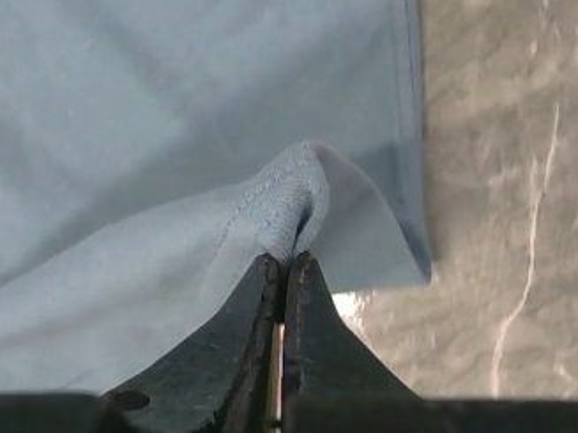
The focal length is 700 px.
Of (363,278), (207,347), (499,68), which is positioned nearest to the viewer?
(207,347)

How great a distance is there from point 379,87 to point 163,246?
0.347 ft

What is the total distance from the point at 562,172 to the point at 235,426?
0.811 ft

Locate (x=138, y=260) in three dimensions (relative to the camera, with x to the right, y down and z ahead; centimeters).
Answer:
(-6.1, 1.8, 28.7)

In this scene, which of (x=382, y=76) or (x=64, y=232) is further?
(x=64, y=232)

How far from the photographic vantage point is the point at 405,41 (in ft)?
0.862

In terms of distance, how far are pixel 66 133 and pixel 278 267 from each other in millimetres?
196

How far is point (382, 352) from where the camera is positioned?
0.294 meters

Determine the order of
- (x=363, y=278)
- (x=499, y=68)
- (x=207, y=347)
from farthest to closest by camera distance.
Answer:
(x=363, y=278), (x=499, y=68), (x=207, y=347)

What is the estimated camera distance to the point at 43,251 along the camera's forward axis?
318mm

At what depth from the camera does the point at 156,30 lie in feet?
0.931

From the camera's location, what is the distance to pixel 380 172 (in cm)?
27.6

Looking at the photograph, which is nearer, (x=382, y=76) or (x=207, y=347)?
(x=207, y=347)

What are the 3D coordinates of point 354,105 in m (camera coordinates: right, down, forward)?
(0.026, -0.044, 0.273)

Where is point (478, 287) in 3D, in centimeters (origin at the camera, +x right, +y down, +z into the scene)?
(7.6, 2.8, 27.8)

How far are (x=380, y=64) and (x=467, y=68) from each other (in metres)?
0.033

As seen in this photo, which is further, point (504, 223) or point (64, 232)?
point (64, 232)

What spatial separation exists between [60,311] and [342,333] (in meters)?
0.236

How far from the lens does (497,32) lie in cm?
25.5

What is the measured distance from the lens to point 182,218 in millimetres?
284

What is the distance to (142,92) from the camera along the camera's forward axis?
291 millimetres

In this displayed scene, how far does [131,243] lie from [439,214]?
127 mm

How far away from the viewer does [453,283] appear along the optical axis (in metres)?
0.280
